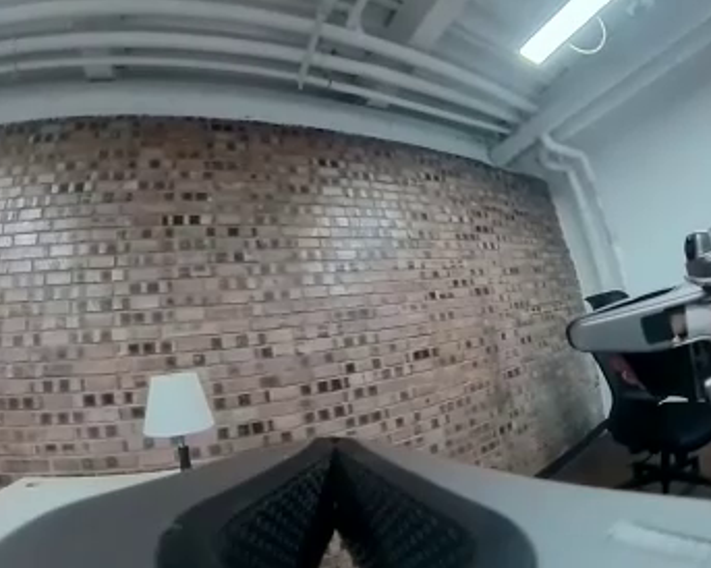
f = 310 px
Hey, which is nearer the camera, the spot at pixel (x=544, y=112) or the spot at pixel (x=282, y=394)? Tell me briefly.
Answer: The spot at pixel (x=282, y=394).
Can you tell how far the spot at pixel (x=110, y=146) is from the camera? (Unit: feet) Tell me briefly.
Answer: 3.8 ft or so.
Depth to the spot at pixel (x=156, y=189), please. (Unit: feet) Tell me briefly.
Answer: Around 4.0 ft.
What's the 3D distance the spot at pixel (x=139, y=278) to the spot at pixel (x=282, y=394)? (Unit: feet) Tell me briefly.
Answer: The distance is about 2.5 ft.
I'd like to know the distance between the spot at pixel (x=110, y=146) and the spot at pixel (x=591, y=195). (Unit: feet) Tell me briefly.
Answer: Somewhere around 10.8 ft.
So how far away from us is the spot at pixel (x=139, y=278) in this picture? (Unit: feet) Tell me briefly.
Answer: That's 3.6 ft.
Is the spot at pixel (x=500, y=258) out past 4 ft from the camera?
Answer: Yes.
